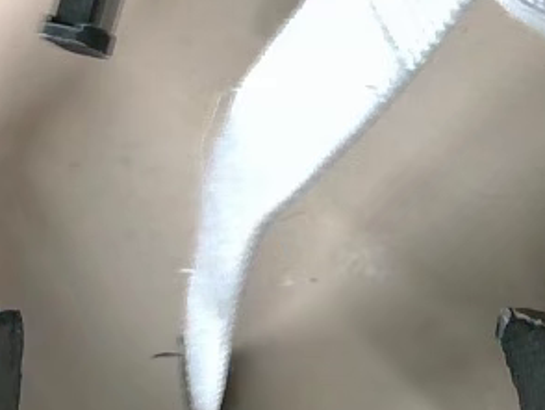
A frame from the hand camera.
[request] Out of the spot at (114, 10) and the spot at (221, 4), which is closer in?
[a] the spot at (114, 10) [b] the spot at (221, 4)
[reply] a
[request] How far is the spot at (373, 89) from the spot at (110, 316)?
[a] 4.8 inches [b] 2.7 inches [c] 8.6 inches [d] 15.4 inches
[reply] a
[request] What distance is the spot at (373, 89) from the camera at?
[a] 7.6 inches [b] 16.7 inches [c] 36.8 inches [d] 3.5 inches
[reply] d
[request] Estimate the camera's range to the spot at (353, 399).
[a] 23.3 inches [b] 5.4 inches [c] 11.2 inches
[reply] b
[request] Depth of the spot at (110, 316) from the viewer?
[a] 7.4 inches [b] 3.9 inches
[reply] a
[request] Straight-line distance, the spot at (114, 10) to the spot at (221, 4)?
[a] 3.5 inches [b] 6.3 inches [c] 1.0 inches [d] 1.9 inches
[reply] d
